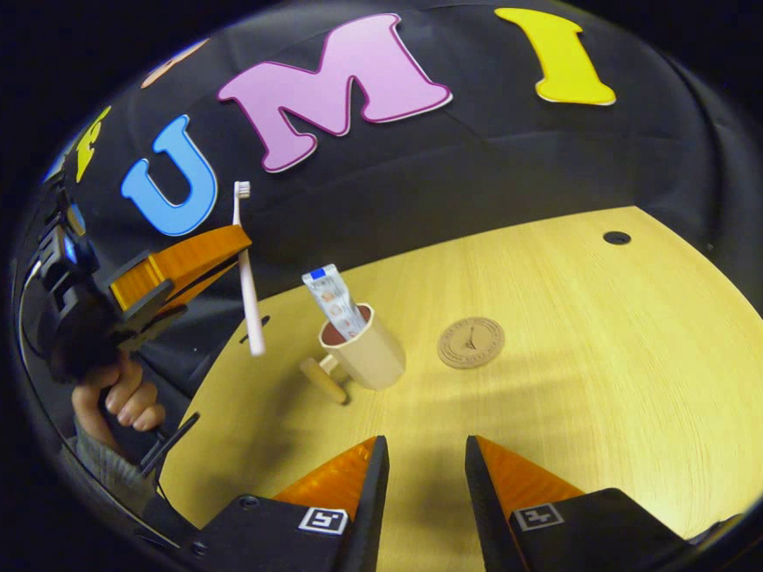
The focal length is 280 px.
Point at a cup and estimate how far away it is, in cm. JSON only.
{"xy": [370, 358], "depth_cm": 33.7}
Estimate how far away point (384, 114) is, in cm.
34.5
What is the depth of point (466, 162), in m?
0.43
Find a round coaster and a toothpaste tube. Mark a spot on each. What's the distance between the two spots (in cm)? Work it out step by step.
Round coaster: pixel (471, 343), depth ≈ 36.0 cm
Toothpaste tube: pixel (324, 282), depth ≈ 30.4 cm
Offset in the image plane ≈ 19.6 cm
Depth offset = 36.0 - 30.4 = 5.6 cm
Straight-line distance = √(offset in the image plane² + depth offset²) = √(19.6² + 5.6²) = 20.4 cm
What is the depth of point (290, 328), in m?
0.59
